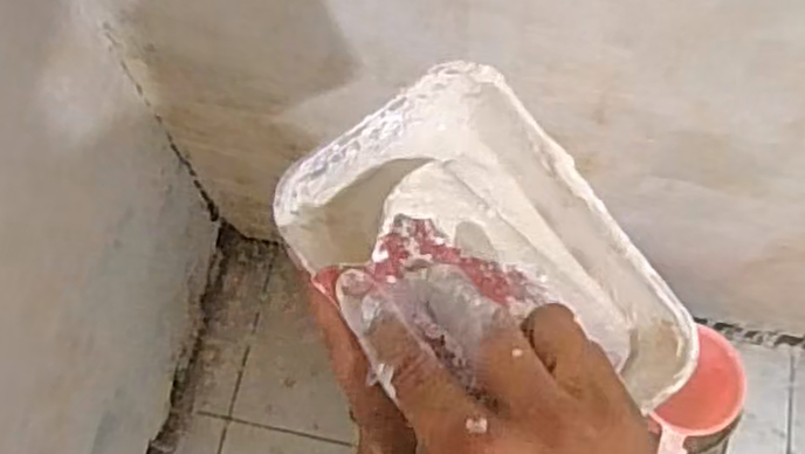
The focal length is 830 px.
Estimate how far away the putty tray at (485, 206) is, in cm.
35.2
